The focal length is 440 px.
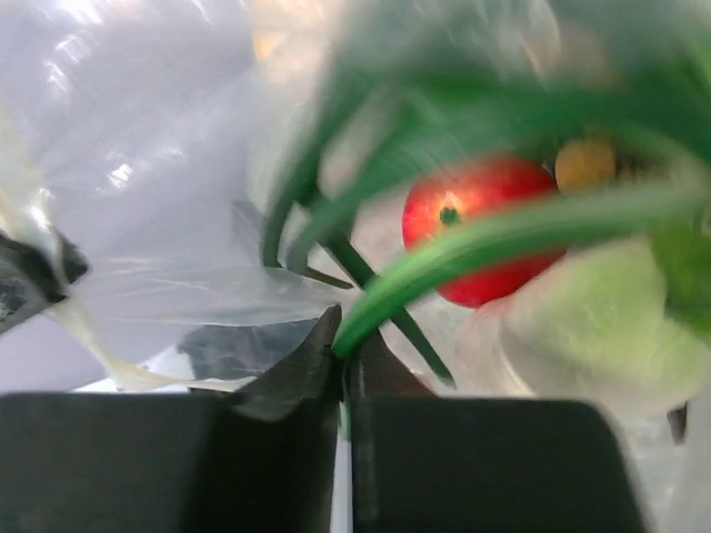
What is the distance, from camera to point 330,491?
3.21 inches

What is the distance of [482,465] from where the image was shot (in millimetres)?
31

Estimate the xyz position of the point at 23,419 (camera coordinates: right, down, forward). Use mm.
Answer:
(-26, 12, 33)

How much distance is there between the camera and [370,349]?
0.104m

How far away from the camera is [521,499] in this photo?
0.029 m

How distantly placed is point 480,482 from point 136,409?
26 millimetres

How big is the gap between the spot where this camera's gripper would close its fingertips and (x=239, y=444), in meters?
0.115

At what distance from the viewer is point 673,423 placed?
0.214m

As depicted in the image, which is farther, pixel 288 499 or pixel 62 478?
pixel 288 499

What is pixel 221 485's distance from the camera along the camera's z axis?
31 mm

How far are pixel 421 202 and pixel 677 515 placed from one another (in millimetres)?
208

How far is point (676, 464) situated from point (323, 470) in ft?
0.761

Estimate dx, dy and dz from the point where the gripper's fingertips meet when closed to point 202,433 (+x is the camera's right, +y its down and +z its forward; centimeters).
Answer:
(-0.7, -0.6, -11.7)

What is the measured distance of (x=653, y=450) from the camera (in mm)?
225

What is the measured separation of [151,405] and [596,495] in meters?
0.033

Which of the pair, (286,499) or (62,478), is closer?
(62,478)

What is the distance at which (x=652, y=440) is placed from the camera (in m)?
0.224

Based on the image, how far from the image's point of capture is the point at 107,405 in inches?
1.32

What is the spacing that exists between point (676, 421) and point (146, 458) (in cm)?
25.7

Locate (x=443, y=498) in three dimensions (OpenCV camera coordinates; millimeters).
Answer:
(5, 16, 30)

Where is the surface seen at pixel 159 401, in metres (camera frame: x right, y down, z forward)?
(-0.016, 0.011, 0.034)

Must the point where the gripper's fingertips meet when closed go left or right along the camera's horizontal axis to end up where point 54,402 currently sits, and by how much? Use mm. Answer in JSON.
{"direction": "left", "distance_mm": 19}

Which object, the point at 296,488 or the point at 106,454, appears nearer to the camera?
the point at 106,454
